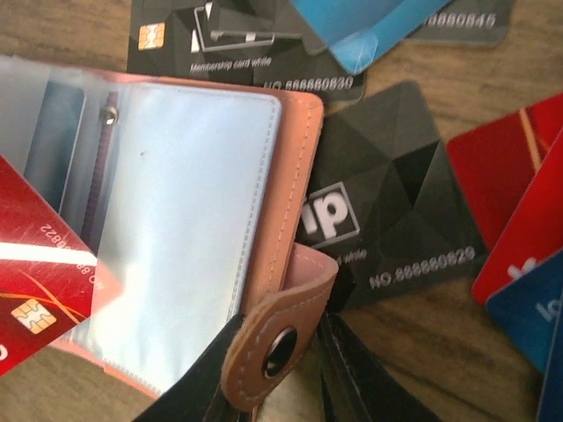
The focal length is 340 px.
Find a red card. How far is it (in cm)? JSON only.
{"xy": [532, 235], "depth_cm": 8.1}
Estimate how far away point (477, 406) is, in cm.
8.5
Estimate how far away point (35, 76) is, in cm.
12.6
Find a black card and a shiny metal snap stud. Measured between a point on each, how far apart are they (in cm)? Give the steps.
Black card: pixel (385, 211), depth ≈ 9.3 cm
Shiny metal snap stud: pixel (280, 352), depth ≈ 7.2 cm
Offset in the image plane ≈ 4.1 cm
Depth offset = 9.3 - 7.2 = 2.1 cm
Distance = √(offset in the image plane² + depth offset²) = √(4.1² + 2.1²) = 4.6 cm
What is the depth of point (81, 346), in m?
0.119
